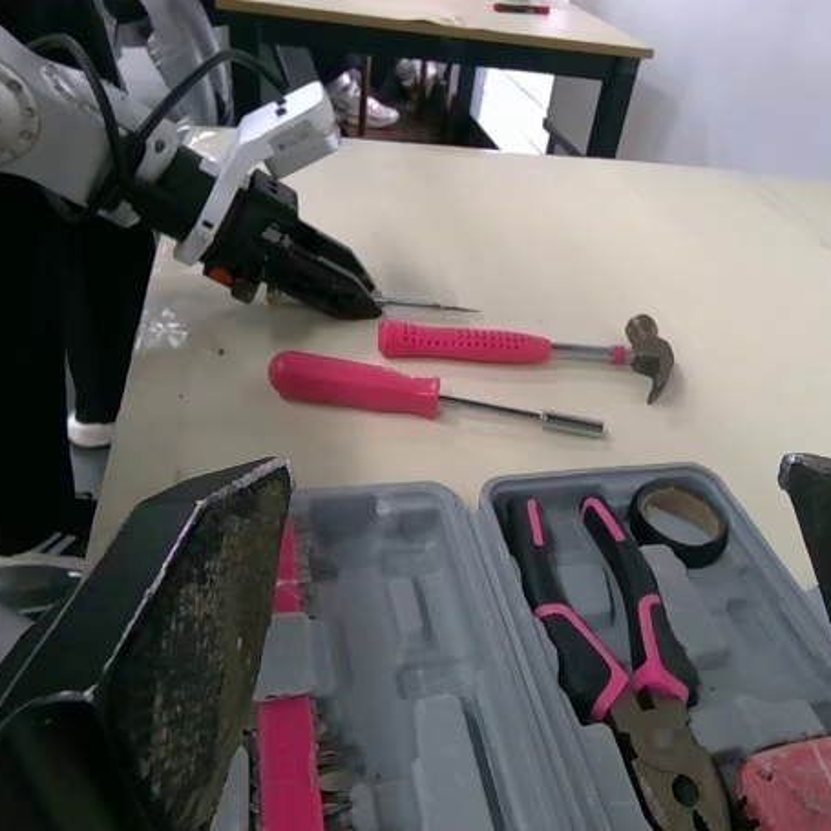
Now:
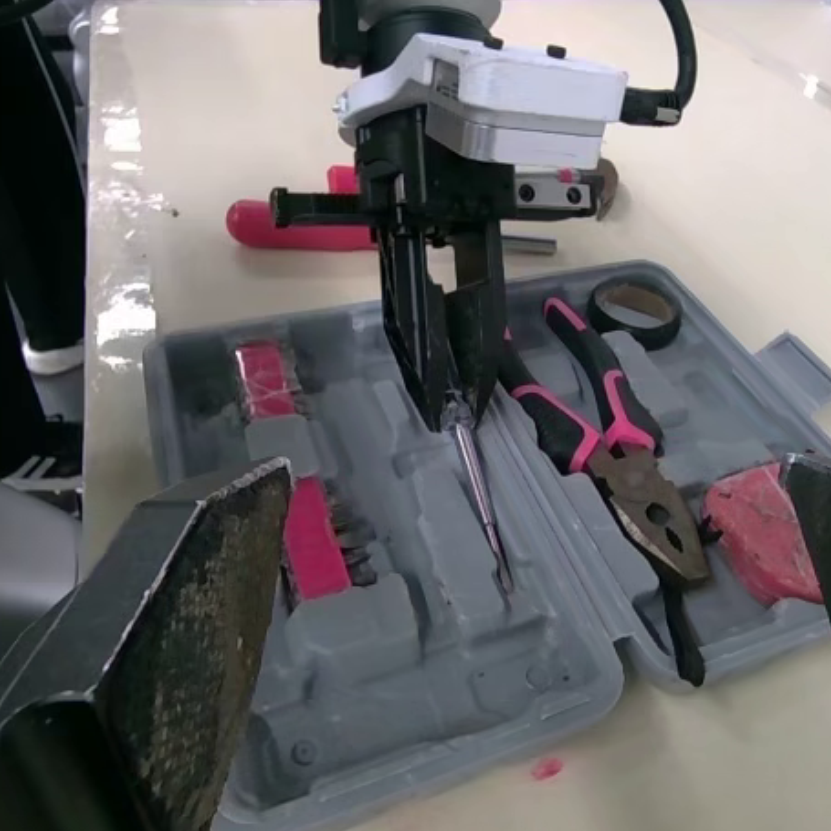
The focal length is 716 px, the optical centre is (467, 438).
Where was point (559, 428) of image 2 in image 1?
[584, 662]
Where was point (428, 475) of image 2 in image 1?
[432, 707]
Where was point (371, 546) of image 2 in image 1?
[356, 791]
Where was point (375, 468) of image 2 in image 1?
[375, 689]
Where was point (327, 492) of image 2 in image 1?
[318, 715]
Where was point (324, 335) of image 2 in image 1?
[346, 513]
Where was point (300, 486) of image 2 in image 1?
[289, 705]
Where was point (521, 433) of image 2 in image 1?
[541, 665]
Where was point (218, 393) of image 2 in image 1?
hidden
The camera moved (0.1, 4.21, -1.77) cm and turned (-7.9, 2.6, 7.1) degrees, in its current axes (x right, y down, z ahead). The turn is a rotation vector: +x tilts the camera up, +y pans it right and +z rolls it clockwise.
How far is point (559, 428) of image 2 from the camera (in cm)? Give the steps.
Match in image 1: (584, 662)
Lens distortion: small
With the camera's turn undone = (584, 662) rotated by (7.9, -2.6, -7.1) degrees = (568, 543)
Disparity in y = 543 - 428 = 115 px
Pixels from centre = 543 - 438 = 105 px
Depth = (focal length · move down - pixels from centre · move ahead) / disparity = (716 · 4.21 - 105 · (-1.77)) / 115 = (3014.36 - (-185.85)) / 115 = 3200.21 / 115 = 27.8 cm
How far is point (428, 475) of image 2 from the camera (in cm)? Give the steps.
Match in image 1: (432, 707)
Lens distortion: small
With the camera's turn undone = (432, 707) rotated by (7.9, -2.6, -7.1) degrees = (428, 604)
Disparity in y = 604 - 475 = 129 px
Pixels from centre = 604 - 438 = 166 px
Depth = (focal length · move down - pixels from centre · move ahead) / disparity = (716 · 4.21 - 166 · (-1.77)) / 129 = (3014.36 - (-293.82)) / 129 = 3308.18 / 129 = 25.6 cm
